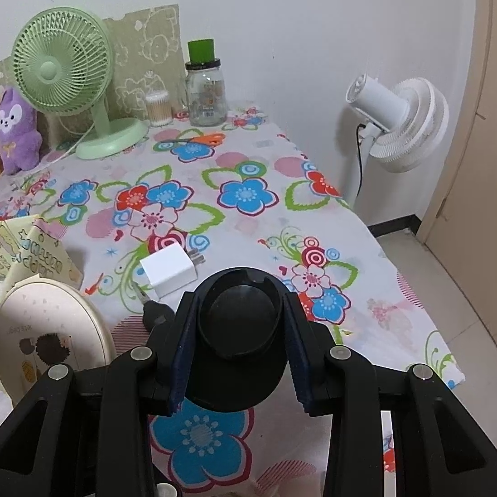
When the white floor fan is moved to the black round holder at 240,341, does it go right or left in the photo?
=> Left.
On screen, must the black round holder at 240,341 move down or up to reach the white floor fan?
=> Up.
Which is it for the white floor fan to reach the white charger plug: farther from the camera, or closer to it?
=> Closer.
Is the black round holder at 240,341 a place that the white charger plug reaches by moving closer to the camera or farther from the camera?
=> Closer.
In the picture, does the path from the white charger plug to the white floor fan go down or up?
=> Up.
